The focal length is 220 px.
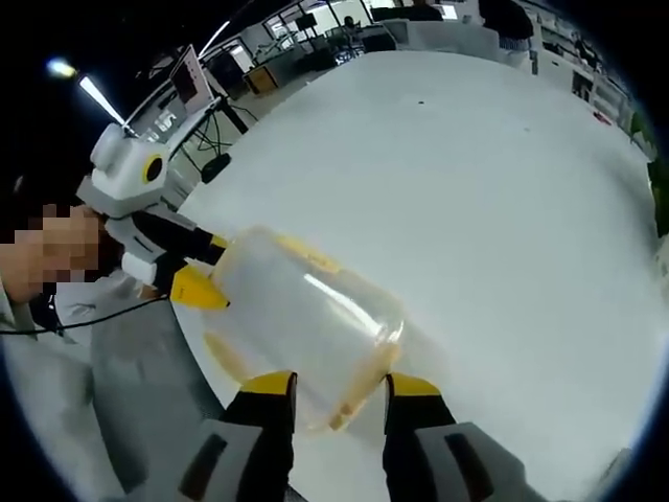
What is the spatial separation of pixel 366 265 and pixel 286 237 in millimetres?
116

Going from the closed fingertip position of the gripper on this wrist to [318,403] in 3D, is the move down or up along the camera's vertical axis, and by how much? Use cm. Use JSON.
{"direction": "down", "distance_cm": 6.9}

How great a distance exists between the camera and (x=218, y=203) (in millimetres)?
402

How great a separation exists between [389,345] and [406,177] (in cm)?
20.0

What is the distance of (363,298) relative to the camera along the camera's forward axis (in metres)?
0.204

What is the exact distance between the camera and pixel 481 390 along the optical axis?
134mm

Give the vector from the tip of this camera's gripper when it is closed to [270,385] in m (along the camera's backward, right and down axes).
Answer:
(0.039, -0.042, -0.001)

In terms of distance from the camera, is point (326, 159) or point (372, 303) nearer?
point (372, 303)

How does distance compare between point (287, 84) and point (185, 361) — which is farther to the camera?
point (287, 84)

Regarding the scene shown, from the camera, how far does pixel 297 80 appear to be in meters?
3.112

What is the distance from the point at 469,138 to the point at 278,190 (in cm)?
31.3

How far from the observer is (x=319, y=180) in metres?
0.306

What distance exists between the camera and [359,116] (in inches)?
13.92

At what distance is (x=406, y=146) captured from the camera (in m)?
0.275

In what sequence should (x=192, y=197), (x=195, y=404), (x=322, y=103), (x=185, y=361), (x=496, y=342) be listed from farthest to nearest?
1. (x=192, y=197)
2. (x=322, y=103)
3. (x=185, y=361)
4. (x=195, y=404)
5. (x=496, y=342)

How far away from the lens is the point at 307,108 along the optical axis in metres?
0.460

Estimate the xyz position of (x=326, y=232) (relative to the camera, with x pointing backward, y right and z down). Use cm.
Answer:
(-25.9, -1.1, -4.1)

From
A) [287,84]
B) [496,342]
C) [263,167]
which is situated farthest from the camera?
[287,84]

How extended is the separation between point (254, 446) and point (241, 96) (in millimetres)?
5951

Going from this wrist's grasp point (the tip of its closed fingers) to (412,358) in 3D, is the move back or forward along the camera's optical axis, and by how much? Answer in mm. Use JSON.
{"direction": "forward", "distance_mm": 43}

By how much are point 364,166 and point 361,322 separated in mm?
213

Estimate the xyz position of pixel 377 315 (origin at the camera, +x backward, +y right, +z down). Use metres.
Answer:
(-0.194, 0.038, 0.043)

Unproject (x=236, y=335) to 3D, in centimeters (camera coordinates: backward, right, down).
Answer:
(-22.9, -11.5, 7.9)

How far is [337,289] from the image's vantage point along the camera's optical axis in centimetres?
21.0

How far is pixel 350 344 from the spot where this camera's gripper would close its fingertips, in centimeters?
5.8

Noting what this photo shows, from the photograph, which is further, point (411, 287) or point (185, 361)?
point (185, 361)

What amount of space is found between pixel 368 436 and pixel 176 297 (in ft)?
0.659
